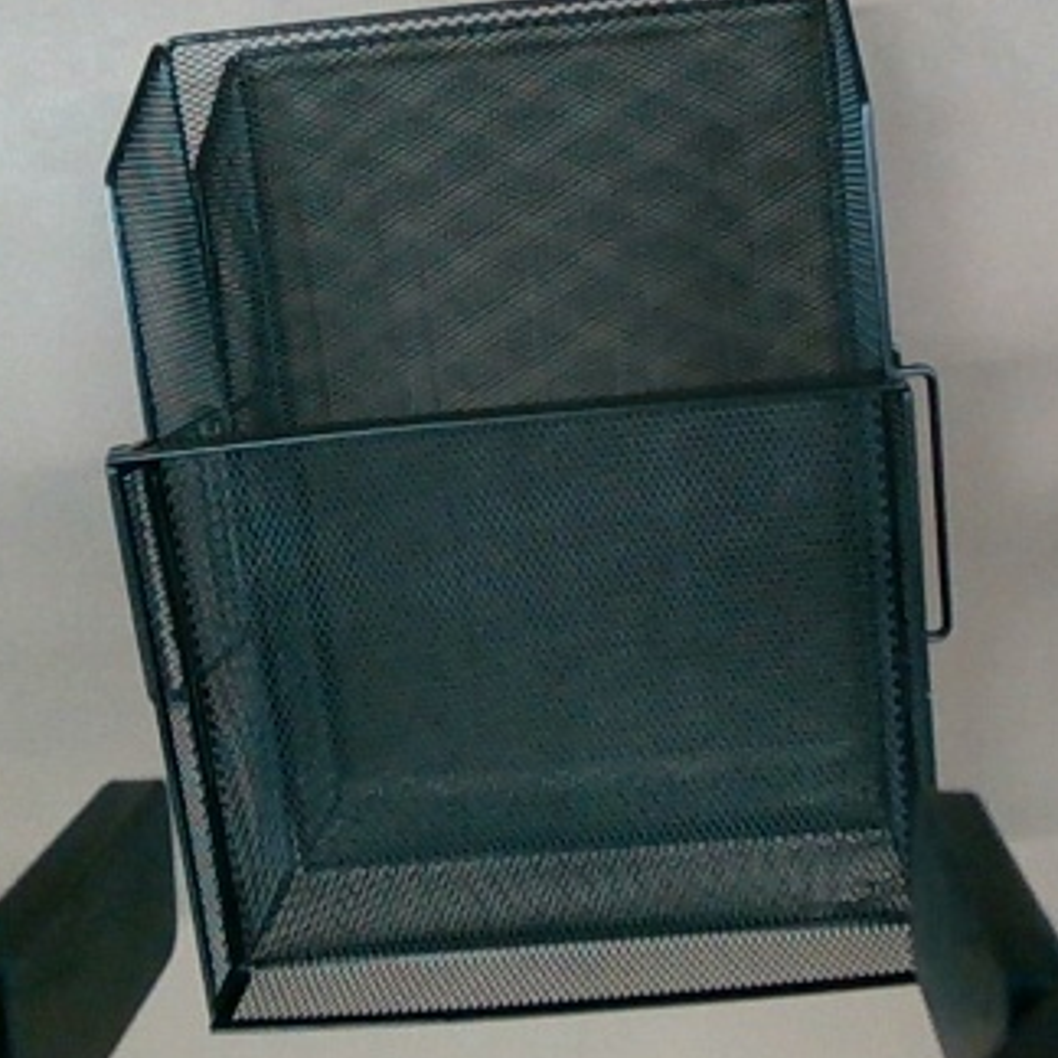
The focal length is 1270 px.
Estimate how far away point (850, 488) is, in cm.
53.7
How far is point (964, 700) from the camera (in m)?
0.557
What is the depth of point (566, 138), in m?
0.522
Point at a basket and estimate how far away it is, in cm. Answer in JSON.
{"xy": [517, 504], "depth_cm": 54.2}
